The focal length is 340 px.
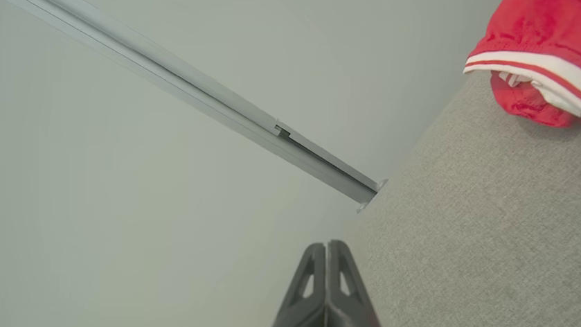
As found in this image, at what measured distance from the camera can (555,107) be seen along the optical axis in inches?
8.11

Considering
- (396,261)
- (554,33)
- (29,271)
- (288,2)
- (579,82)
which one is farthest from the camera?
(29,271)

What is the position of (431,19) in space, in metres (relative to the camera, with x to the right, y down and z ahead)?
(0.257, -0.261, 0.651)

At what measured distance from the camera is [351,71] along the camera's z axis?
694mm

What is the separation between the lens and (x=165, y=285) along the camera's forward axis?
91.2 cm

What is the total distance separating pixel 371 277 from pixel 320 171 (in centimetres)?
47.2

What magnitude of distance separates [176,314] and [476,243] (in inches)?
36.94

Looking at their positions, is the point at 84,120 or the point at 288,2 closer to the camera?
the point at 288,2

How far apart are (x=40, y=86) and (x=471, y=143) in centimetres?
81.9

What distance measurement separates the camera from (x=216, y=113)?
75.1 centimetres

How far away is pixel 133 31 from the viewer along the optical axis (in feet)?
2.311

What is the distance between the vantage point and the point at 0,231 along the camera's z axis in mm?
886

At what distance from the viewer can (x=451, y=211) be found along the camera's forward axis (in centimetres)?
26.5

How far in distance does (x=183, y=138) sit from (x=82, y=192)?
0.289m

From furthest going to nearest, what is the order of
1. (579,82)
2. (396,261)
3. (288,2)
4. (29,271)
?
(29,271), (288,2), (396,261), (579,82)

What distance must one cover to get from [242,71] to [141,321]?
0.759 meters

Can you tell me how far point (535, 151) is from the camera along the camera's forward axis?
8.74 inches

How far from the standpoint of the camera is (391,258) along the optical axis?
30.4 cm

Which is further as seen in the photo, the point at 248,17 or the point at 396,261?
the point at 248,17

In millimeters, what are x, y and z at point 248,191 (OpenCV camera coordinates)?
(-99, 67, 805)

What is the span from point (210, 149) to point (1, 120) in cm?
44.8

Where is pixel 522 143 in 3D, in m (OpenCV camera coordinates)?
(0.167, -0.015, 0.238)

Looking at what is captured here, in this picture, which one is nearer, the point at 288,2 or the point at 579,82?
the point at 579,82
